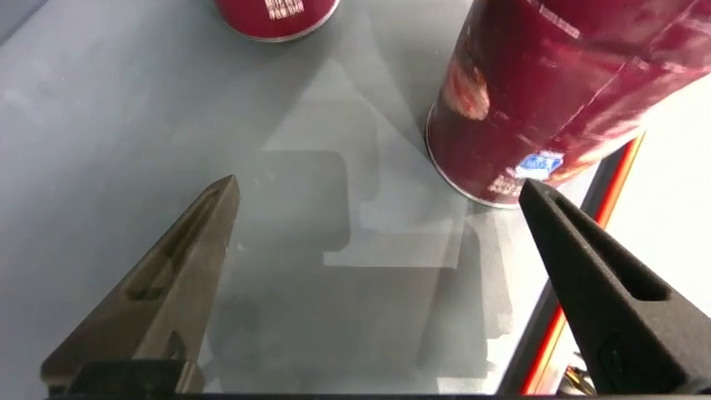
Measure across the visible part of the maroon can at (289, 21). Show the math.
Actual size: about 4.9 cm
Endpoints: (224, 21), (326, 21)
Apparent size = 326 - 224 = 102 px
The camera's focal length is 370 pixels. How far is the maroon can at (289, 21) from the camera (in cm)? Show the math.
Depth = focal length * actual size / apparent size = 370 * 4.9 / 102 = 17.8 cm
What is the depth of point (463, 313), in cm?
14.7
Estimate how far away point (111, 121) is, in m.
0.18
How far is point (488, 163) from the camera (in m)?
0.13
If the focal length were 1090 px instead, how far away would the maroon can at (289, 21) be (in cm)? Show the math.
Depth = focal length * actual size / apparent size = 1090 * 4.9 / 102 = 52.4 cm
